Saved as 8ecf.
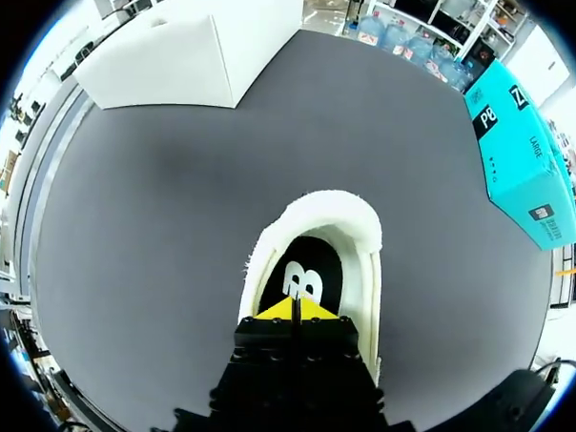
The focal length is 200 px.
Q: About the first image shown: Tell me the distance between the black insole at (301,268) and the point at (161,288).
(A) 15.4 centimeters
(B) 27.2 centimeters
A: A
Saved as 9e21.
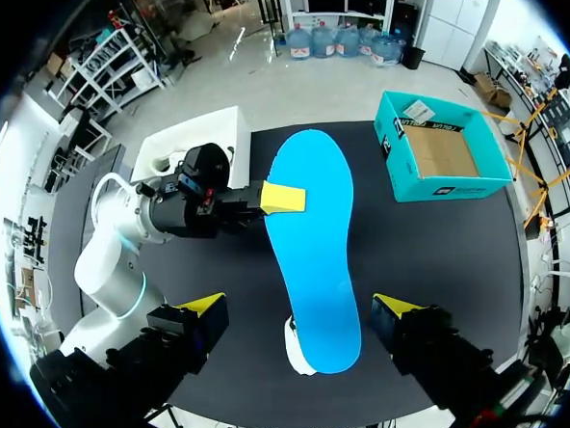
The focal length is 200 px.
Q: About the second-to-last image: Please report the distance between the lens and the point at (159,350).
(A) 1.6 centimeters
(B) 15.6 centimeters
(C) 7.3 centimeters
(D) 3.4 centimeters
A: B
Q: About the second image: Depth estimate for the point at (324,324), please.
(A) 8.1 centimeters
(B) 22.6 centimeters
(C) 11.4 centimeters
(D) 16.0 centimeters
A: D
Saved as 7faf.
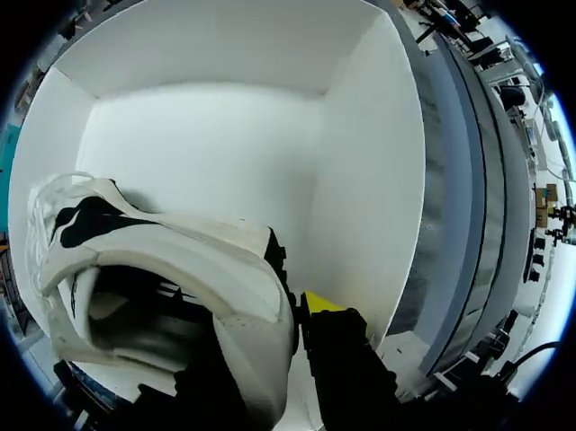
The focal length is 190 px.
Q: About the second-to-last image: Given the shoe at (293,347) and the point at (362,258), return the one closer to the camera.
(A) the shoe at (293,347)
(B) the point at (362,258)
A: A
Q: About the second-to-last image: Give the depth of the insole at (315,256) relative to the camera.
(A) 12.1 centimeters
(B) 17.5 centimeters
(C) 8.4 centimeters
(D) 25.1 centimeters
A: B
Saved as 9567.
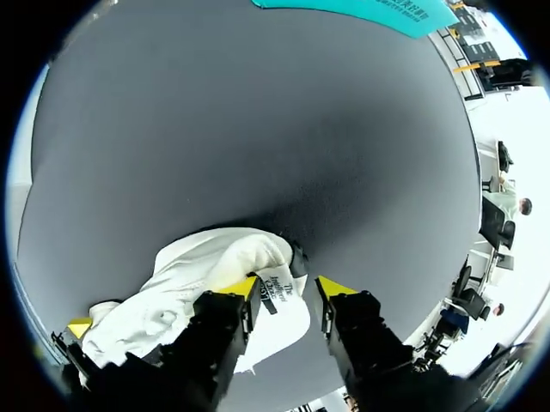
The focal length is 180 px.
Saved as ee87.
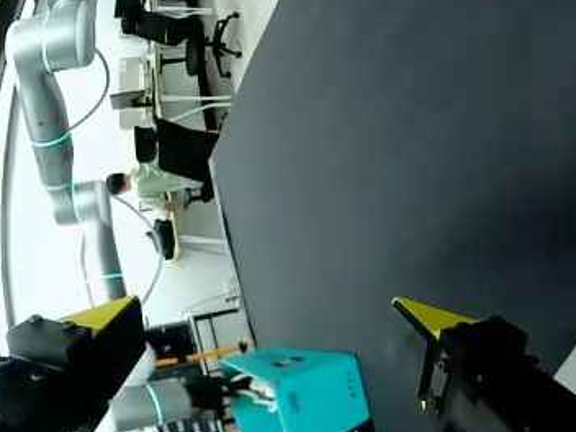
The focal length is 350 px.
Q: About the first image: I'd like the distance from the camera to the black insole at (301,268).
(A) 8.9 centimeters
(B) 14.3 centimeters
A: B
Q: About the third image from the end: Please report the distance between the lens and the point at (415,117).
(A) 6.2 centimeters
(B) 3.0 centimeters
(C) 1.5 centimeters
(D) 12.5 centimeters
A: A
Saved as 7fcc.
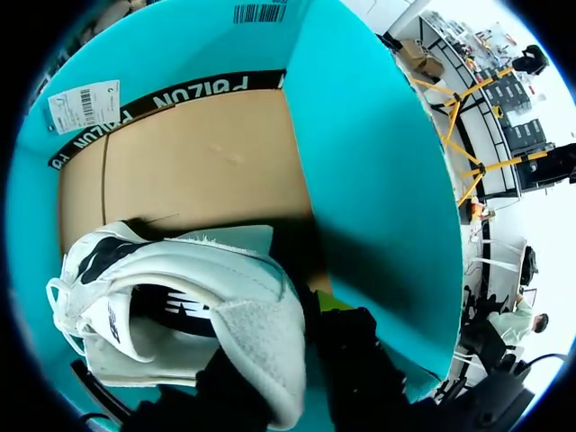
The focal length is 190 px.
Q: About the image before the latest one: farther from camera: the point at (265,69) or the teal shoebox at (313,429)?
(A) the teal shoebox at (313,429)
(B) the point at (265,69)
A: B
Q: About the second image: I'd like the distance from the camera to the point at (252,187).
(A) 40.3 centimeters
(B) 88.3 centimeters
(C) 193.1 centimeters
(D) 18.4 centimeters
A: D
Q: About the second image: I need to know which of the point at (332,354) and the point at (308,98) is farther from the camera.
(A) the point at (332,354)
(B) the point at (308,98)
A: B
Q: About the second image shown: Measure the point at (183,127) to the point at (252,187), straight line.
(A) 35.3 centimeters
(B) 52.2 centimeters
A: B
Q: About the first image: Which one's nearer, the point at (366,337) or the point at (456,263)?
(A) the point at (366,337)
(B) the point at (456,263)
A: A
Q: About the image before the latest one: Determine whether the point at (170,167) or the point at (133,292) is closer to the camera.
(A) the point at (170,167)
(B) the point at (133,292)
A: A
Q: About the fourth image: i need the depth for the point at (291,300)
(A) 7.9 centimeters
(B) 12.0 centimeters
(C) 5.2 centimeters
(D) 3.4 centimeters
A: B
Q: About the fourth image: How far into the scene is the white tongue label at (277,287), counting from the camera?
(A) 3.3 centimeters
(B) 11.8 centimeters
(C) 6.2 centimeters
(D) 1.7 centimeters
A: B
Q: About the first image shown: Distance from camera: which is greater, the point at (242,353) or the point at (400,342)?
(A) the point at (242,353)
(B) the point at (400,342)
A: B
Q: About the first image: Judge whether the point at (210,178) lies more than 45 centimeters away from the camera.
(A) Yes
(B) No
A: B
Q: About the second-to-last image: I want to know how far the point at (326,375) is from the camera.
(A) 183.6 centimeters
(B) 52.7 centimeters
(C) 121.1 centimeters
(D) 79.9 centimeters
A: B
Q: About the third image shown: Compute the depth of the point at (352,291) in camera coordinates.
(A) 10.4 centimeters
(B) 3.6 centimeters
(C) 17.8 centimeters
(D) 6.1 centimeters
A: A
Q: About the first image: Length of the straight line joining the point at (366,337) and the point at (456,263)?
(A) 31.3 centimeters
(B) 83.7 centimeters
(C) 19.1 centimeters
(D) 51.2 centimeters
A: C
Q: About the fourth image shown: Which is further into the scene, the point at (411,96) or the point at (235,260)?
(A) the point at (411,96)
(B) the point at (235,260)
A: A
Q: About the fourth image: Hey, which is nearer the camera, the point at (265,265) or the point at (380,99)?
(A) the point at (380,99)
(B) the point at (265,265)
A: B
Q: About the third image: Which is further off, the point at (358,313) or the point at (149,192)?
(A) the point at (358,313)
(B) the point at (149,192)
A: B
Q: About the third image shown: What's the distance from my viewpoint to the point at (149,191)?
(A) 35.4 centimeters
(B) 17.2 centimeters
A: B
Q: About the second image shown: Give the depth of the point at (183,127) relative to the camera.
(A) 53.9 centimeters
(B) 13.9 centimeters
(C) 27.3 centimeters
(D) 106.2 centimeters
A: A
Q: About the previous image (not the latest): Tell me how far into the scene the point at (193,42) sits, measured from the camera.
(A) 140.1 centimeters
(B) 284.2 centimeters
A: B
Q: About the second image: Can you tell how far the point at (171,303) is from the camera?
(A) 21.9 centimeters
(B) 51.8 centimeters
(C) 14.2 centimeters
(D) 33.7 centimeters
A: B
